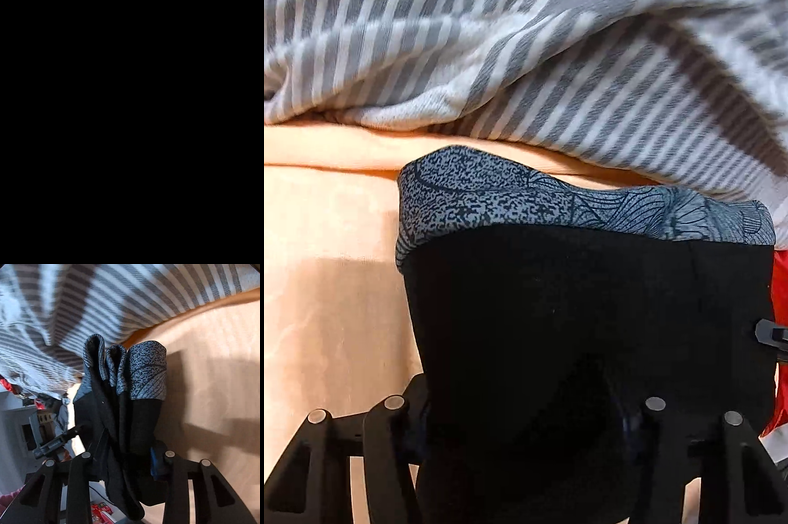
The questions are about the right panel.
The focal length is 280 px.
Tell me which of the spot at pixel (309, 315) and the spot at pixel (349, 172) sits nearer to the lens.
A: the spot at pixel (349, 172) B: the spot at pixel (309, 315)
B
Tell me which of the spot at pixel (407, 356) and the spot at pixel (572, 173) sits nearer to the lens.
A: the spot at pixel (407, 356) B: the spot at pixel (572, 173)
A
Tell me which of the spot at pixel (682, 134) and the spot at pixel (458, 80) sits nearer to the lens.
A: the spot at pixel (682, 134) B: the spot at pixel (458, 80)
B
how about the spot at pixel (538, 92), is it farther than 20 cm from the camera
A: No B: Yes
A
